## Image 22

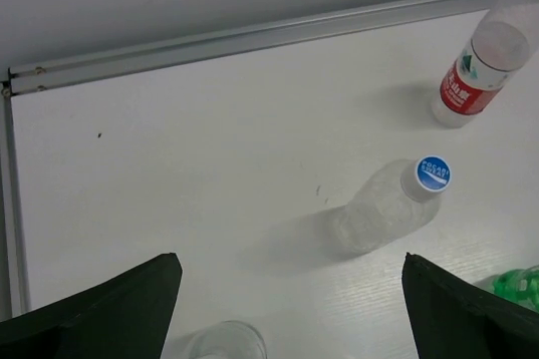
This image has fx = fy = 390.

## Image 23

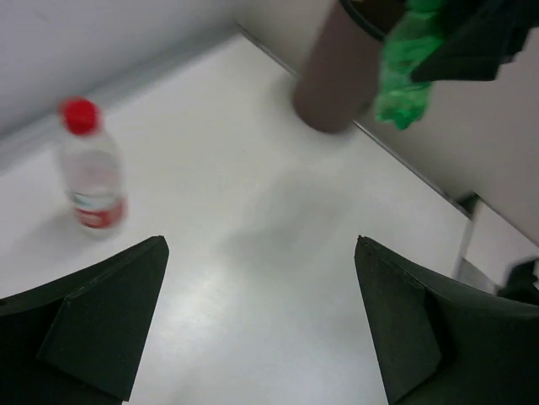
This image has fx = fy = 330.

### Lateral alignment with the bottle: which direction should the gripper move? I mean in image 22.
right

